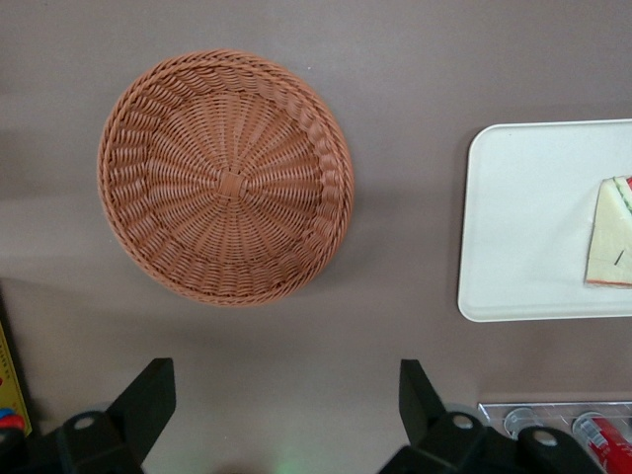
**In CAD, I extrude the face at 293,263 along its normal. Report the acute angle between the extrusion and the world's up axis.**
58°

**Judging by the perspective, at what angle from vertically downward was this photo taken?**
17°

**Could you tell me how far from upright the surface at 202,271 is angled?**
33°

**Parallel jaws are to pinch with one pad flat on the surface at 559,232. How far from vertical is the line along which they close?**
0°

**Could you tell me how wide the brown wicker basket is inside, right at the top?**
274 mm

